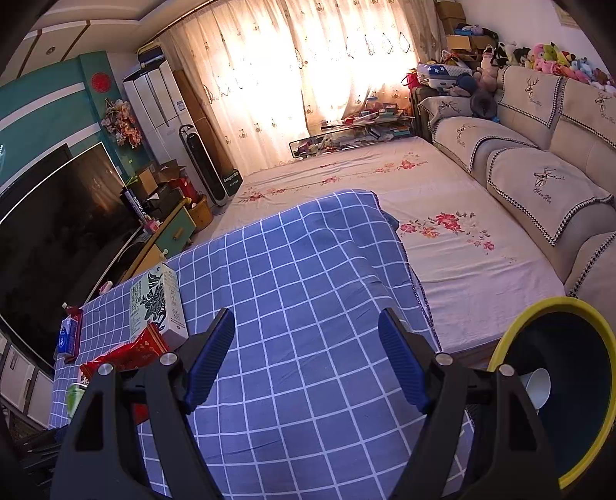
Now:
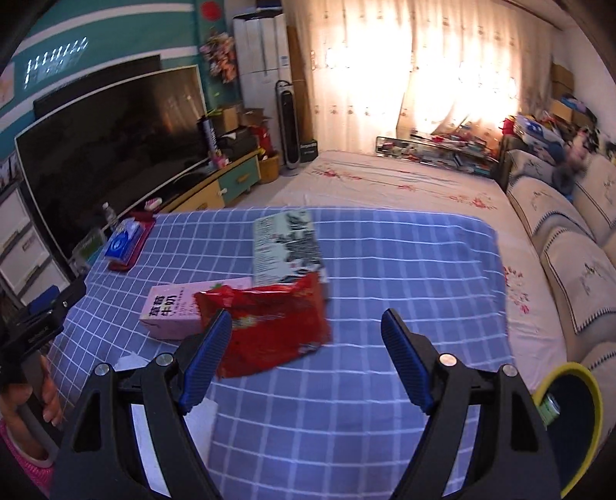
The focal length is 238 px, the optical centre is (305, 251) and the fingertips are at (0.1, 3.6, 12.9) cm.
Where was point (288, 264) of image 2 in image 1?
[146, 321]
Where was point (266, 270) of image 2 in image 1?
[135, 331]
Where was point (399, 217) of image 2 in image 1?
[248, 232]
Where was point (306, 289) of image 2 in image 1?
[145, 342]
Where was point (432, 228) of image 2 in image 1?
[283, 228]
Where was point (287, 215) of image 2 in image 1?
[148, 276]
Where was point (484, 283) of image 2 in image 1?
[356, 264]
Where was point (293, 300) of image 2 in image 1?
[138, 353]
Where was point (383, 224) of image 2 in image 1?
[230, 248]
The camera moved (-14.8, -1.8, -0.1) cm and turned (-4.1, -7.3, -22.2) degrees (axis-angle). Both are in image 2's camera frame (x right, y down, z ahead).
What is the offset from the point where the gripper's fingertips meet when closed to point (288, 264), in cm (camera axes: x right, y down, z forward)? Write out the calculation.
In image 1: (146, 321)
Lens distortion: too large to triangulate
Depth by eye ~ 24.3 cm
Right of the camera = (x - centre x) * depth / focal length = (288 - 305) * 24.3 / 238 = -1.7 cm
Down from the camera = (y - centre y) * depth / focal length = (264 - 251) * 24.3 / 238 = 1.3 cm
From the fingertips = (right, down, depth) - fingertips = (-1.7, 1.3, 24.3) - (0.1, 3.6, 12.9) = (-1.8, -2.3, 11.4) cm
Between the fingers? no
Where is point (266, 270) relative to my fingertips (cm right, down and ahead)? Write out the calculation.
In image 1: (135, 331)
Lens distortion: too large to triangulate
Depth by eye ~ 24.2 cm
Right of the camera = (x - centre x) * depth / focal length = (266 - 305) * 24.2 / 238 = -4.0 cm
Down from the camera = (y - centre y) * depth / focal length = (270 - 251) * 24.2 / 238 = 1.9 cm
From the fingertips = (right, down, depth) - fingertips = (-4.0, 1.9, 24.2) - (0.1, 3.6, 12.9) = (-4.1, -1.7, 11.3) cm
Between the fingers? no
